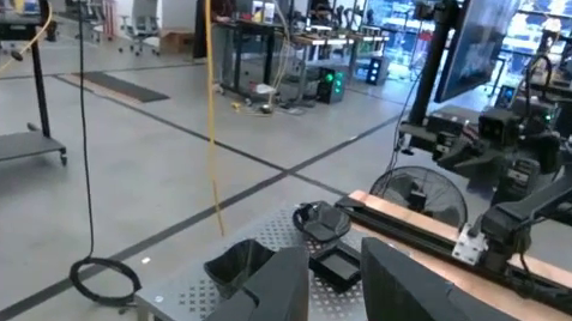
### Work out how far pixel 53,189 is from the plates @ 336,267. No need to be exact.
8 ft

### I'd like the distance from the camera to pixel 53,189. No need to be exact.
8 ft

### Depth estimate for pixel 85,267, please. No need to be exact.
6 ft

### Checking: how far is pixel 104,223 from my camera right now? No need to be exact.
7 ft

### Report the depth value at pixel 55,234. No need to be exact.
7 ft

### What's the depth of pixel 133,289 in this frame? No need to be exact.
5 ft

